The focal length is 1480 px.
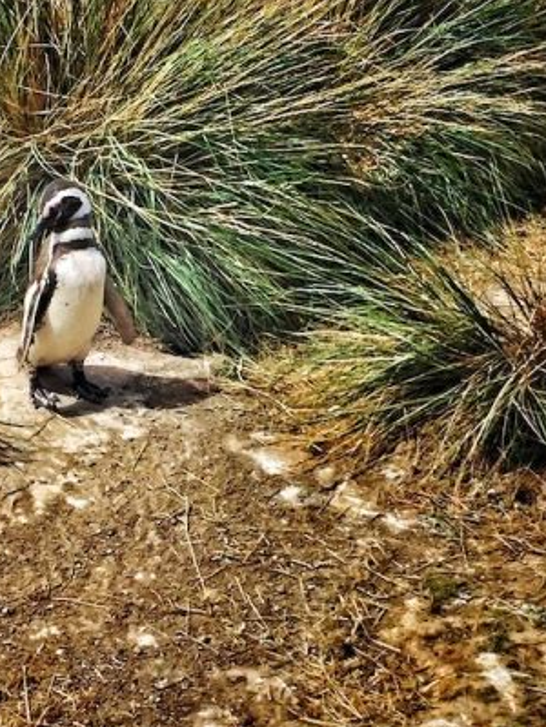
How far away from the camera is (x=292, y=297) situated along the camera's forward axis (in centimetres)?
467

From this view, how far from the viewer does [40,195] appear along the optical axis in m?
4.67

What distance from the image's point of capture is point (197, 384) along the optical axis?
439 cm

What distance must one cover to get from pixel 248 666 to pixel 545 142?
295cm

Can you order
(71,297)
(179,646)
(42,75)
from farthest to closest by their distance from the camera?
(42,75) > (71,297) > (179,646)

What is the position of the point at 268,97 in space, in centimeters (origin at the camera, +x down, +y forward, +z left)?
(-90, 499, 2)

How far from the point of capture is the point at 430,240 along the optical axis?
512 centimetres

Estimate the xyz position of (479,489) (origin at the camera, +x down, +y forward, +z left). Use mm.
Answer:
(321, 3766, -524)

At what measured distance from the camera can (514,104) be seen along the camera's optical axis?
17.5 ft

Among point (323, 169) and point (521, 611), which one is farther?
point (323, 169)

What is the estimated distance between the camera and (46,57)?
4902mm

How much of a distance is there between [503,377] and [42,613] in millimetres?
1334

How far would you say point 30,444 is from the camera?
404 centimetres

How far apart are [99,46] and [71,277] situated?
48.8 inches

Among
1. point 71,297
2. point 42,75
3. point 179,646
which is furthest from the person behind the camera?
point 42,75

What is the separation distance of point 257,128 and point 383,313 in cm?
89

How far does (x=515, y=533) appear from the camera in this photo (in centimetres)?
361

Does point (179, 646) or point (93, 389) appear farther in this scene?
point (93, 389)

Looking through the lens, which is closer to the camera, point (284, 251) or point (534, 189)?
point (284, 251)

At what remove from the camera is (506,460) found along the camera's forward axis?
151 inches

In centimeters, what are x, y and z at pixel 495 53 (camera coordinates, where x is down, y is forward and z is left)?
(-117, 559, -84)

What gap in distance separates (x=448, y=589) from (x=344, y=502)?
1.57 ft

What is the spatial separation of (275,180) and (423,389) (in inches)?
45.3
